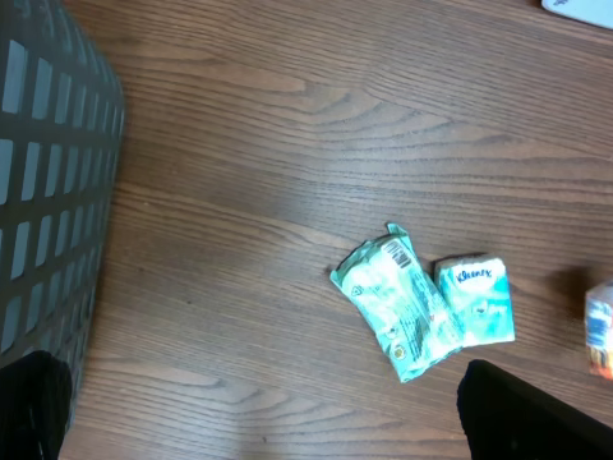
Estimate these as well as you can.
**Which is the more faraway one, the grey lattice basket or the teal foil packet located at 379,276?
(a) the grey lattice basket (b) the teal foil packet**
(b)

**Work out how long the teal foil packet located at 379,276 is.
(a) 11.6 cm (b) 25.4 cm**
(a)

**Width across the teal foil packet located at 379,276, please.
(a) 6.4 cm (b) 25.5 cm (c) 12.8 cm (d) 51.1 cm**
(a)

